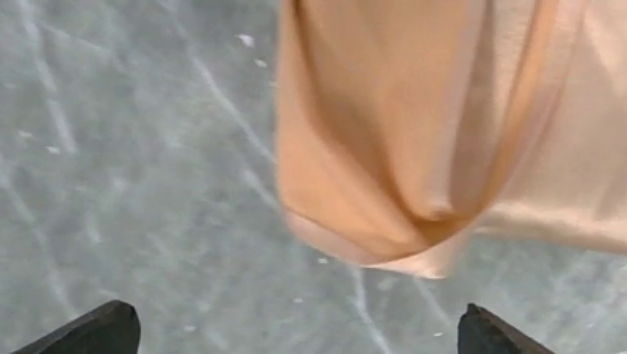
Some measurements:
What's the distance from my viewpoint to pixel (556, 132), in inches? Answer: Around 9.4 inches
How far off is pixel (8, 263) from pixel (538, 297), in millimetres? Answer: Around 259 millimetres
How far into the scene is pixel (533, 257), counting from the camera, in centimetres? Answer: Around 25.2 centimetres
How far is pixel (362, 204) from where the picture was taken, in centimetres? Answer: Around 23.1 centimetres
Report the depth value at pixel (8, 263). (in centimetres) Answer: Around 33.4 centimetres
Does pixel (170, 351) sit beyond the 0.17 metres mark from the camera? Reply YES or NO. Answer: YES
